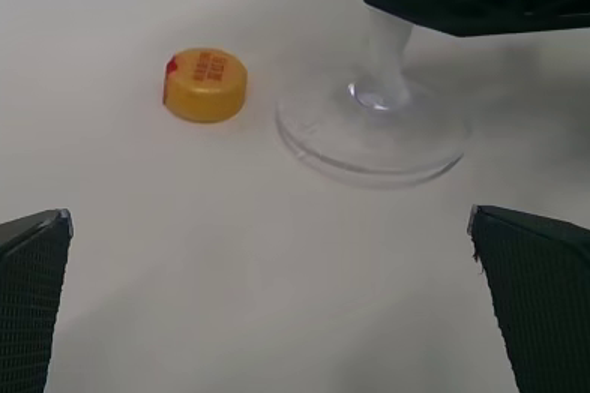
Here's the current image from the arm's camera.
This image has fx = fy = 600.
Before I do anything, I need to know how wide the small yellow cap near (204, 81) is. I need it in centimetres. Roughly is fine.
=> 3
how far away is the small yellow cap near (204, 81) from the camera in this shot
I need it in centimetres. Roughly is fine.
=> 20
